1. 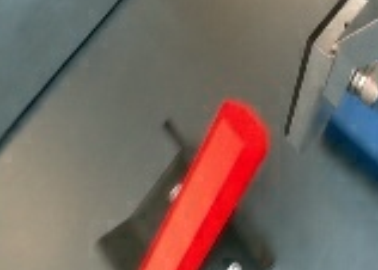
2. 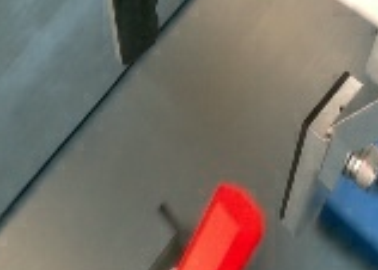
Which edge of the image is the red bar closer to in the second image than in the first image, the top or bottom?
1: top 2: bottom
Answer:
2
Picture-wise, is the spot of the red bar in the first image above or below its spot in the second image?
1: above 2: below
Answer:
1
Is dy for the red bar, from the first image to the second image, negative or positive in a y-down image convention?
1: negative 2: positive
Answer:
2
